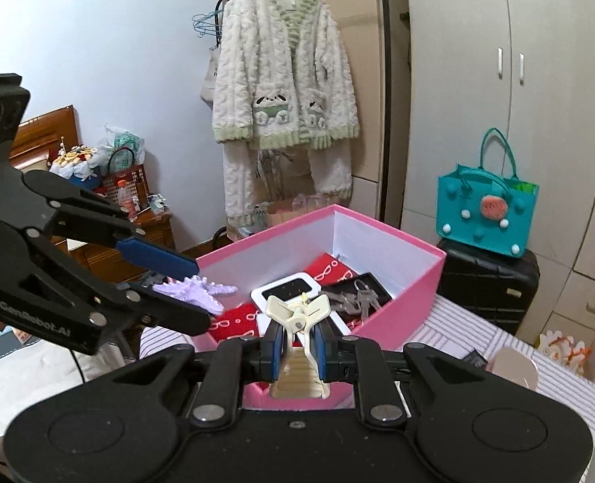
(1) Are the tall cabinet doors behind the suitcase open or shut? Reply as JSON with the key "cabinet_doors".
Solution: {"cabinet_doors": "shut"}
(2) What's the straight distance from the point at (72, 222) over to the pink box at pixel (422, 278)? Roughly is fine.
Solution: 32 centimeters
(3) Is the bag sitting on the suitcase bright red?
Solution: No, it's teal.
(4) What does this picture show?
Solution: Black robotic grippers hold a cream plastic clip near a pink box of small items in a bedroom, with fluffy clothes hanging up and a teal bag on a black suitcase behind.
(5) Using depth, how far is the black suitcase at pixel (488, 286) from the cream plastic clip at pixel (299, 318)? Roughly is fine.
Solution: 83 centimeters
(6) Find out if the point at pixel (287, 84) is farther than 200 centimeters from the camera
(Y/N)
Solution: N
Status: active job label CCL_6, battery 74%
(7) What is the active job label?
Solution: CCL_6
